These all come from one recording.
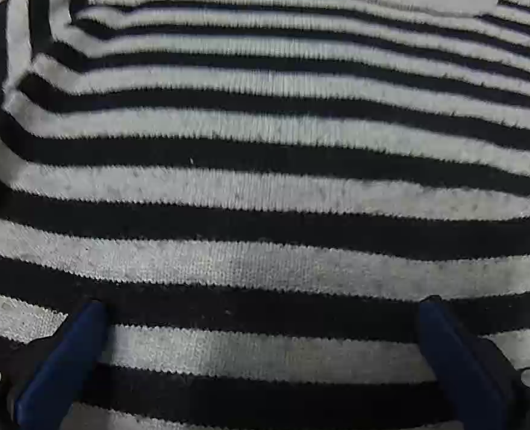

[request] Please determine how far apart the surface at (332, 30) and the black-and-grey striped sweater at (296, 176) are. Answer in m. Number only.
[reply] 0.096
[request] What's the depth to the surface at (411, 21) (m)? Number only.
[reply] 0.180
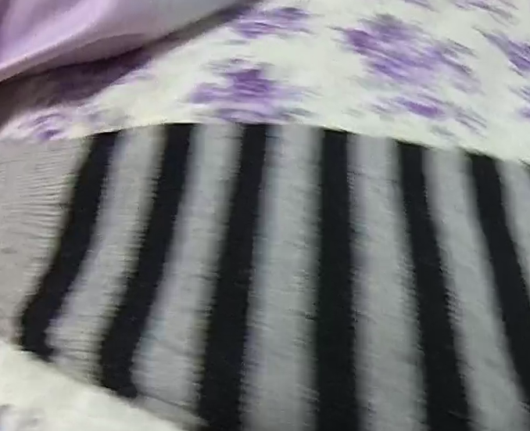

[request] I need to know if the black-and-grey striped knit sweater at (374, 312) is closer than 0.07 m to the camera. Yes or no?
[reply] no
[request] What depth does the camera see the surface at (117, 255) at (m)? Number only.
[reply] 0.139
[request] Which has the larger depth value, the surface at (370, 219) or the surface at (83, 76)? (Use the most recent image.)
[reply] surface at (83, 76)
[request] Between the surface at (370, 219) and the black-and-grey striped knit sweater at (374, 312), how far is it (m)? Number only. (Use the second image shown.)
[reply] 0.033
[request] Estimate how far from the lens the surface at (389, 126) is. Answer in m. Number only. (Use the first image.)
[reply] 0.135
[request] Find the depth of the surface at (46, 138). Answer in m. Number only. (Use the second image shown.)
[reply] 0.179
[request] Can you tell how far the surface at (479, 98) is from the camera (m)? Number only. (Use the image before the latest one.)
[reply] 0.148
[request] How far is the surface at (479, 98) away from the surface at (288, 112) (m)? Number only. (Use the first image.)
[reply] 0.094
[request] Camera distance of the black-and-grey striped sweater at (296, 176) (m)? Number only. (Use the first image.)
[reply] 0.123
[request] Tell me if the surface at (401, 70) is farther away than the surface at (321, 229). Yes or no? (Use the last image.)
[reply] yes
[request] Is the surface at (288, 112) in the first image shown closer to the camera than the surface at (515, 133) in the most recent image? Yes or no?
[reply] yes
